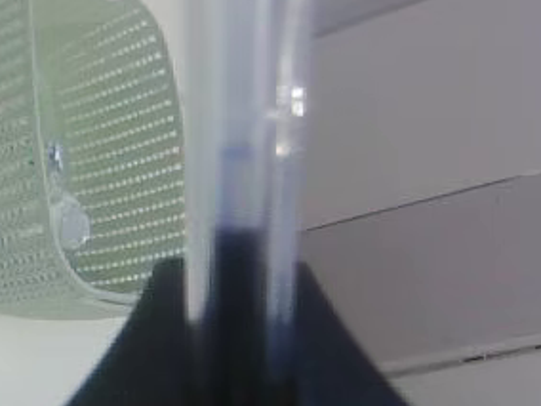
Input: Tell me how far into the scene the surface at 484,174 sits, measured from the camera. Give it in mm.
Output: 1936 millimeters
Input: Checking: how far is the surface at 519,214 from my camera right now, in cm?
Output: 185.7 centimeters
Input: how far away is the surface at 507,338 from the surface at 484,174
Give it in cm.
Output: 37.7 centimeters
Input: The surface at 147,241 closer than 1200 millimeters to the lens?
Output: Yes
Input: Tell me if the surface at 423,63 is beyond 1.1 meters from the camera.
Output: Yes
